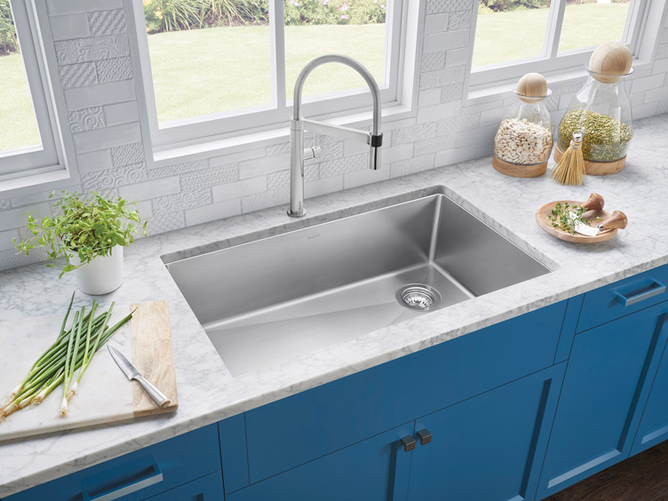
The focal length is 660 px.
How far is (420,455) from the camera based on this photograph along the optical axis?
70.0 inches

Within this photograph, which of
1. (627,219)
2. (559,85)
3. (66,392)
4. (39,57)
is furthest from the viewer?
(559,85)

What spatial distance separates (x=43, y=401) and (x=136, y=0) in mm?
1045

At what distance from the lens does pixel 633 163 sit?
2.41m

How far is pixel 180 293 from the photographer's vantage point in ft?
5.57

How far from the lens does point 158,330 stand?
1.54m

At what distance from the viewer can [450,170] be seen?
7.73 ft

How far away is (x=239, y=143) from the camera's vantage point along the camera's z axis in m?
1.96

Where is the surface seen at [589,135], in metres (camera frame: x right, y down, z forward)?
(0.88, -0.40, 2.28)

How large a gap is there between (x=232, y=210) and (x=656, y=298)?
132cm

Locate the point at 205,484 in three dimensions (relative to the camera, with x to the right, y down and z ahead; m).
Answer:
(-0.28, 0.51, 1.43)

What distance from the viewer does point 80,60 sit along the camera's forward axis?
164 centimetres

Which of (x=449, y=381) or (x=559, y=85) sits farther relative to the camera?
(x=559, y=85)

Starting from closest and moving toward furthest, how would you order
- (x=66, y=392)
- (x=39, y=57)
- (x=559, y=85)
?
(x=66, y=392) < (x=39, y=57) < (x=559, y=85)

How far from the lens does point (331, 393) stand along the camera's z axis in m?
1.51

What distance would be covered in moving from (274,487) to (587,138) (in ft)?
5.14

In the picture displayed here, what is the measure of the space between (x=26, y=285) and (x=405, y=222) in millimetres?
1180

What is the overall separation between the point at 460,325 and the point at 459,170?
0.91 m

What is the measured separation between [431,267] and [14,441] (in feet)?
4.71

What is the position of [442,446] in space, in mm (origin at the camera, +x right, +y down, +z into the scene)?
(299, 539, 1814)

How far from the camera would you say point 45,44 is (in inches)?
62.2

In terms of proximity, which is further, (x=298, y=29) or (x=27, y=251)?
(x=298, y=29)

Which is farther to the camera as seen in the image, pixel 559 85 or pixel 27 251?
pixel 559 85
